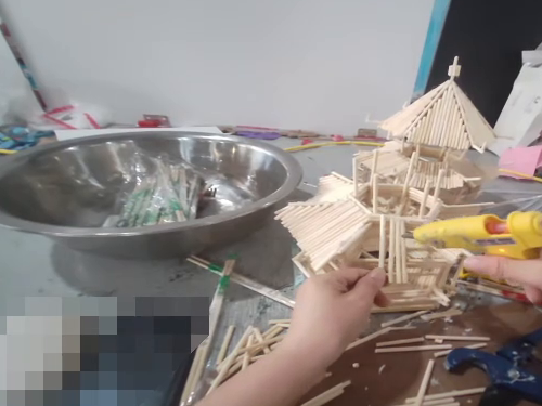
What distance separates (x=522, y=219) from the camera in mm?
170

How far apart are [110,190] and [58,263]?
12.4 centimetres

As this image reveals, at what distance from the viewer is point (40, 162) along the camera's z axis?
1.497 ft

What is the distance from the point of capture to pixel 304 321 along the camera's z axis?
23.8 cm

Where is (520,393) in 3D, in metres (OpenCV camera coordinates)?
(0.204, 0.215, 0.229)

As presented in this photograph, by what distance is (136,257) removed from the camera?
1.485 feet

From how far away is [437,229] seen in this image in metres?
0.228

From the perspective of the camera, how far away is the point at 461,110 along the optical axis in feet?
1.333

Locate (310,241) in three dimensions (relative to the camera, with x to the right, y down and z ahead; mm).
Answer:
(39, 50, 329)

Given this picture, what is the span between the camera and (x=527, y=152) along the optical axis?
0.659 metres

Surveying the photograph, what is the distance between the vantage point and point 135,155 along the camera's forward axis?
54.8 centimetres

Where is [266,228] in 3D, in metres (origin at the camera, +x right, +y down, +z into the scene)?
(-0.002, 0.047, 0.496)

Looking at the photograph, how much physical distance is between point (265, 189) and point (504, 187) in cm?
48.3

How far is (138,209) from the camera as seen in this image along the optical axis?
1.558ft
